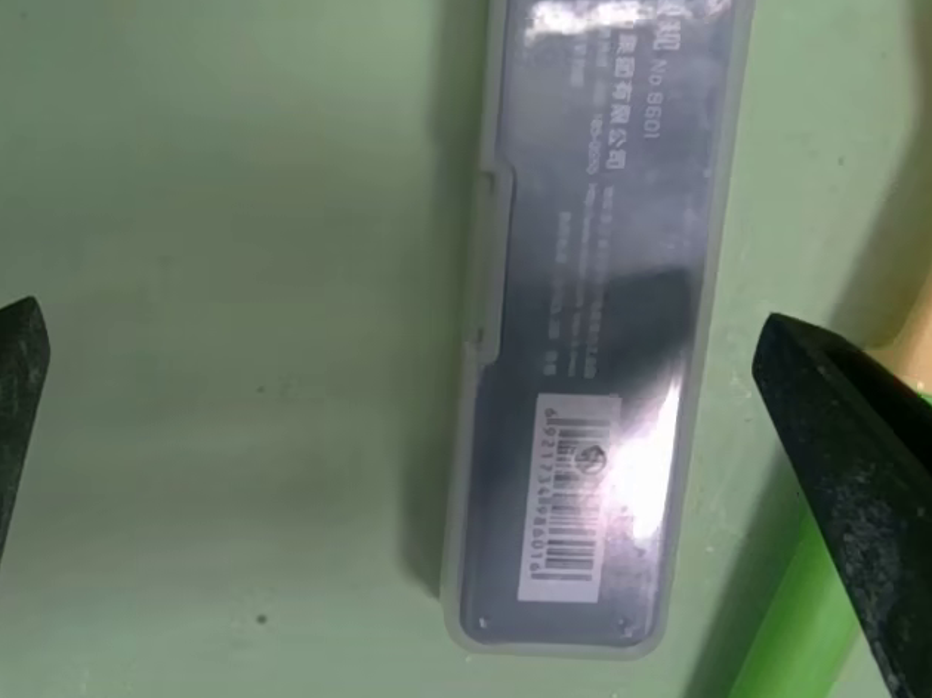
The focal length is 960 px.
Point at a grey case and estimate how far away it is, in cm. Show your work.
Pixel: (607, 272)
Edges: (482, 227), (717, 246)
Size in the image = √((717 - 482)² + (246 - 227)²) = 236 px
Real size ≈ 3.5 cm
Distance = focal length · real size / size in the image = 960 · 3.5 / 236 = 14.2 cm
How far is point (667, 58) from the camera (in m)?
0.134
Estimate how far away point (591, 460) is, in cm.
14.6
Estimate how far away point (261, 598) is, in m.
0.168
